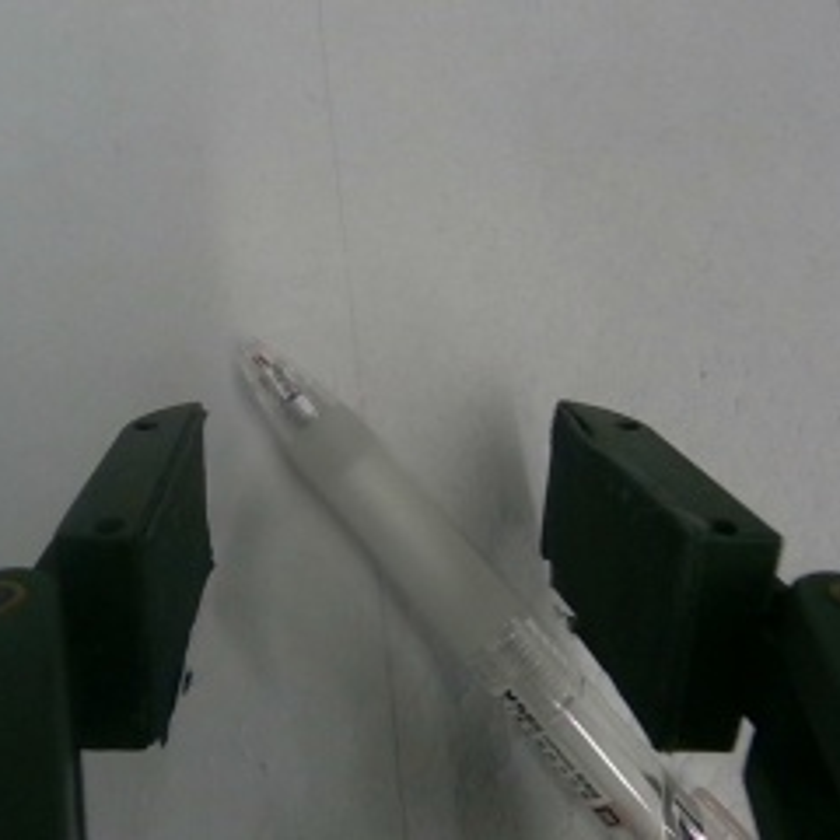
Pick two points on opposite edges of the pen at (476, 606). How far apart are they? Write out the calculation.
Physical size ≈ 1.3 cm
Endpoints: (438, 642), (502, 582)
Apparent size = √((502 - 438)² + (642 - 582)²) = 88 px
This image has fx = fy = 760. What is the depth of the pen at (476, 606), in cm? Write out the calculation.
Depth = focal length × physical size / apparent size = 760 × 1.3 / 88 = 11.2 cm
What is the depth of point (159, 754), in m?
0.112
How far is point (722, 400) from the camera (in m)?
0.120
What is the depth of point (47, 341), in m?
0.121
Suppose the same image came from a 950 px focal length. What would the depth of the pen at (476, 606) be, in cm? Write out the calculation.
Depth = focal length × physical size / apparent size = 950 × 1.3 / 88 = 14.0 cm
